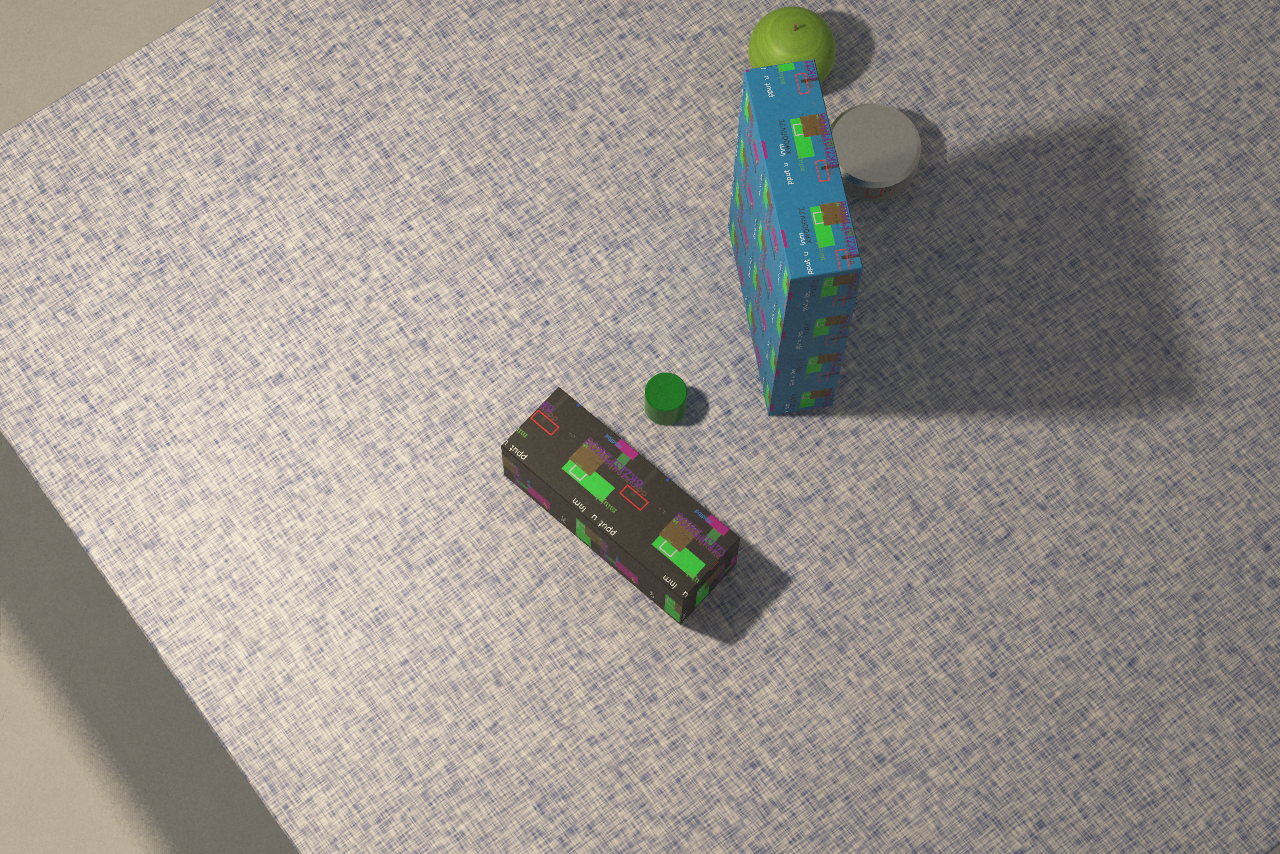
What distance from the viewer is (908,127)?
7.490ft

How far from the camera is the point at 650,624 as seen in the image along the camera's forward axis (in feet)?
7.049

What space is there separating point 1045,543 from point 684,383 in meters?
0.336

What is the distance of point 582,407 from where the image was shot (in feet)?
7.029

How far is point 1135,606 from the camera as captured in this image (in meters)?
2.160

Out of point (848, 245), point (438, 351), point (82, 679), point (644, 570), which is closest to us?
point (848, 245)

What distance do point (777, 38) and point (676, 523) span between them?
1.528ft

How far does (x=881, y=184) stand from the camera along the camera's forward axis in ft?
7.428

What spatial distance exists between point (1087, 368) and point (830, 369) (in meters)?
0.251

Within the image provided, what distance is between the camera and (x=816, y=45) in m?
2.275

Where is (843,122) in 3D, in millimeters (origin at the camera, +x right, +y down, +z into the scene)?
(182, -272, 2284)

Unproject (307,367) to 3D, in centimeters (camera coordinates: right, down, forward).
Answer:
(-28.9, -5.2, 222.9)

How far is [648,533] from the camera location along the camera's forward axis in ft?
6.898

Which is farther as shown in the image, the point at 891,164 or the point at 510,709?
the point at 891,164

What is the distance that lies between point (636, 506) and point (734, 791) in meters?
0.247

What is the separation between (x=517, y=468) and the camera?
84.48 inches

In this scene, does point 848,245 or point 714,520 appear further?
point 714,520
